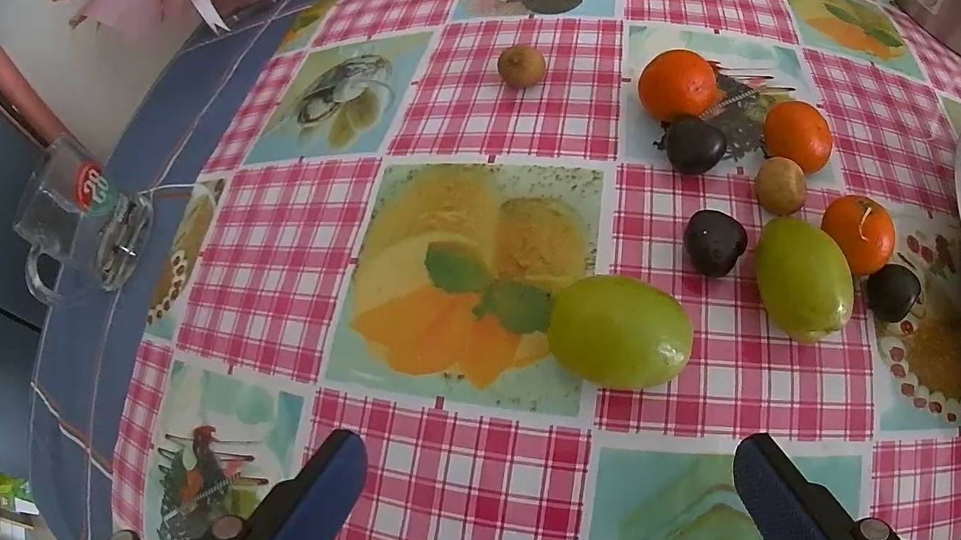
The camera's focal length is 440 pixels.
The answer for where the orange located at <861, 228> is vertically in the image relative to the green fruit located at <616, 332> is up.
Which way the green fruit located at <616, 332> moves to reach the orange located at <861, 228>, left or right in the image: right.
